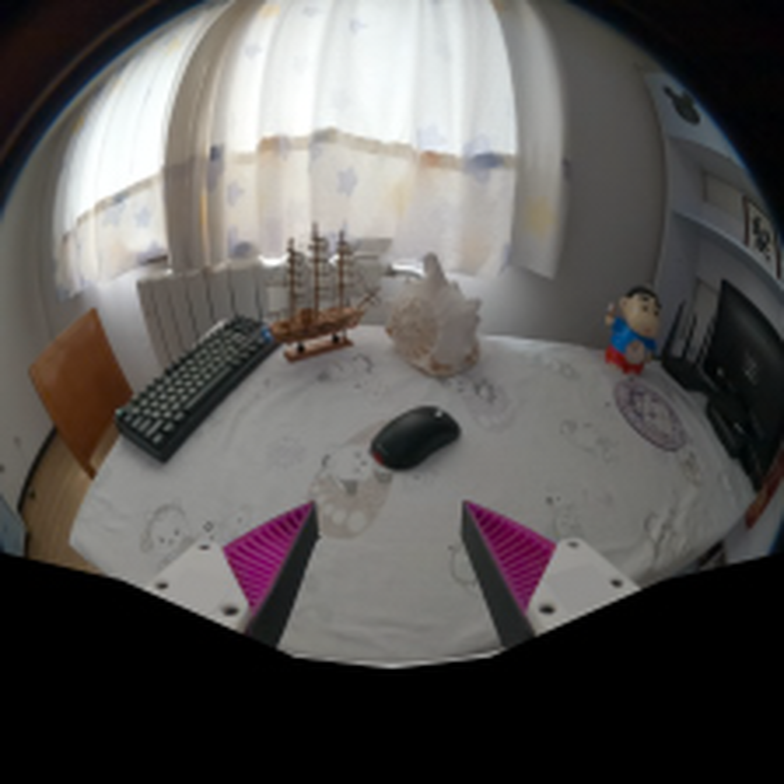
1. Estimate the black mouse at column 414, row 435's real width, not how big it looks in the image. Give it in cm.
Something like 5.6 centimetres.
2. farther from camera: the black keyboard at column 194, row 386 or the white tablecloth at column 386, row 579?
The black keyboard is further away.
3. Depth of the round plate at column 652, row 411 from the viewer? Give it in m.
That's 0.481 metres.
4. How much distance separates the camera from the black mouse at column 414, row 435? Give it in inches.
About 14.6 inches from the camera.
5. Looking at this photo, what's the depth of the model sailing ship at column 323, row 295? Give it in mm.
I'd say 496 millimetres.
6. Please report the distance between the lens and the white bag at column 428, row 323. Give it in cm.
It's about 50.5 centimetres away.
